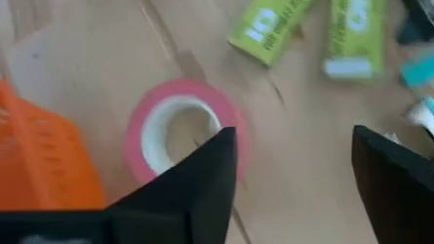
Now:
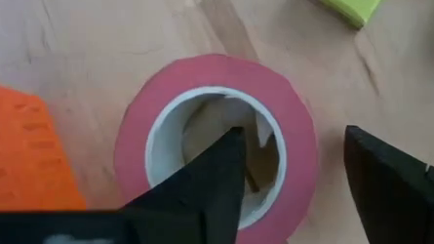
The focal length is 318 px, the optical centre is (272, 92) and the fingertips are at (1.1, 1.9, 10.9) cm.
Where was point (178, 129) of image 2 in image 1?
[163, 127]
